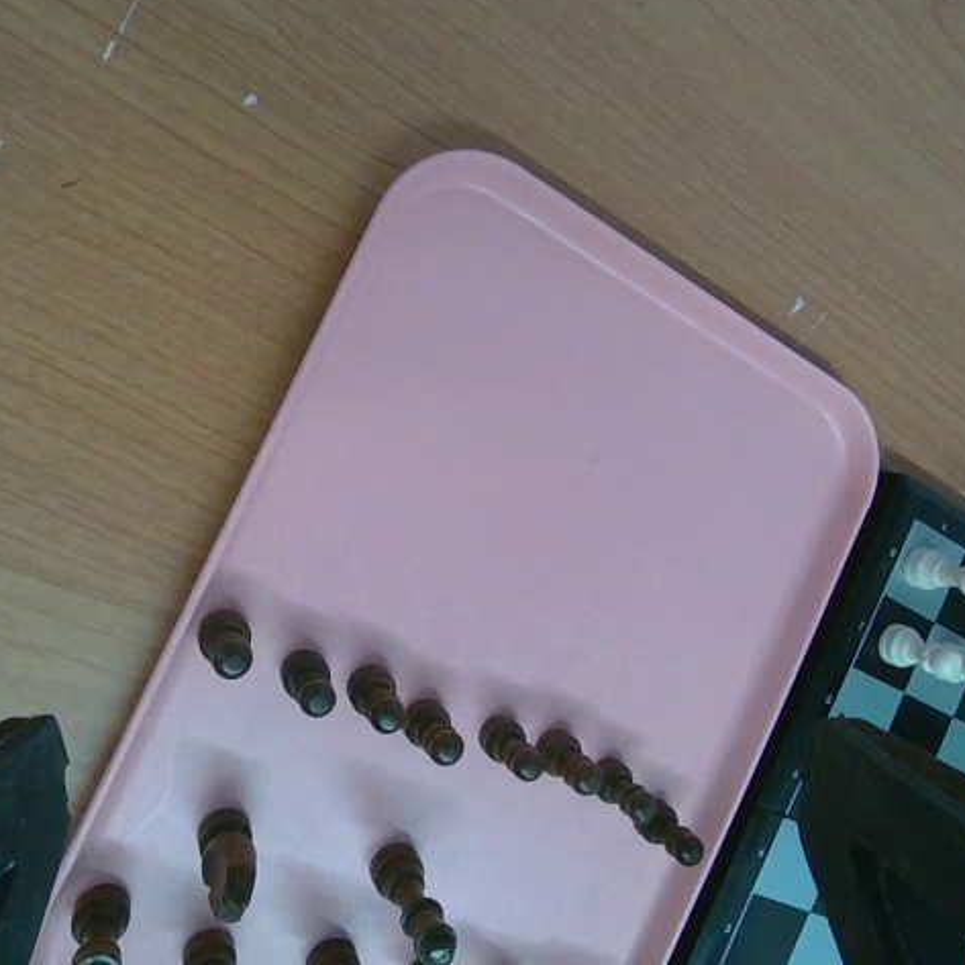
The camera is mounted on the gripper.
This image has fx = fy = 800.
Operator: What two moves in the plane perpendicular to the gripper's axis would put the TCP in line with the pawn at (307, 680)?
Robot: left: 3.7 cm, down: 8.1 cm
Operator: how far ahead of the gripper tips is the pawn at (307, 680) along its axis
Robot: 11.6 cm
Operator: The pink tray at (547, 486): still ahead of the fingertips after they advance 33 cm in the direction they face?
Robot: no
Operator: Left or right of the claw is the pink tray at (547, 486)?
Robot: right
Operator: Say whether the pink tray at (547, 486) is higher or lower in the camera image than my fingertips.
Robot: higher
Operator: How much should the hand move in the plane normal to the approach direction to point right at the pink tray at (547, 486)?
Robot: right: 3.9 cm, down: 4.7 cm
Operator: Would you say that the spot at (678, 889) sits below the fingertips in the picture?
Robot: yes
